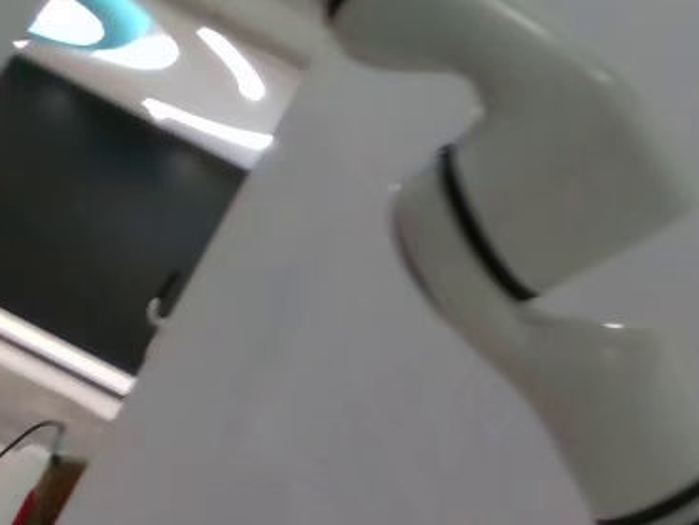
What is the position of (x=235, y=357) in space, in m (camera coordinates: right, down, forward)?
(-0.077, 0.065, 0.788)

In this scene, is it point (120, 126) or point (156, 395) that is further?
point (120, 126)

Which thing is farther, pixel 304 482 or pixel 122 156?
pixel 122 156

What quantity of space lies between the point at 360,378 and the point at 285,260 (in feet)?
0.316

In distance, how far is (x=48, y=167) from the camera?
4326 millimetres

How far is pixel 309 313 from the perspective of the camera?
784 millimetres

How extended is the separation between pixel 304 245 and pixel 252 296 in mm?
49

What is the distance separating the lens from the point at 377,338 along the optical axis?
774mm

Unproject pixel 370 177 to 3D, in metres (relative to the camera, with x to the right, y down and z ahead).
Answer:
(0.014, -0.059, 0.791)

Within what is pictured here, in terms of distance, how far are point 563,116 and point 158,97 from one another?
3521 millimetres

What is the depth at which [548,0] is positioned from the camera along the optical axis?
2.597 feet

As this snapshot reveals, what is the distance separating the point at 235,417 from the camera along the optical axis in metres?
0.782

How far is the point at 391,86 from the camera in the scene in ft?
2.626

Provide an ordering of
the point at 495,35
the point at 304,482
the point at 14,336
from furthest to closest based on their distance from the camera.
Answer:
1. the point at 14,336
2. the point at 304,482
3. the point at 495,35

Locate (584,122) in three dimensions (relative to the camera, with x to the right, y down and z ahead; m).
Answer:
(0.086, -0.051, 0.414)

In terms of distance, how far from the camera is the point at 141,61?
3.817m

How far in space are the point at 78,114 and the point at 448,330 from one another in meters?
3.774

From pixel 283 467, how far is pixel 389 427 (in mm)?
76

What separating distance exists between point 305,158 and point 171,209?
138.16 inches

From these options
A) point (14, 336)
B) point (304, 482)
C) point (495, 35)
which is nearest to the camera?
point (495, 35)

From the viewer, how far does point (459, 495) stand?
2.474 ft

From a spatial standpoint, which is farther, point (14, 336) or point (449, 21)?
point (14, 336)

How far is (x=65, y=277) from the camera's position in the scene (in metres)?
4.257
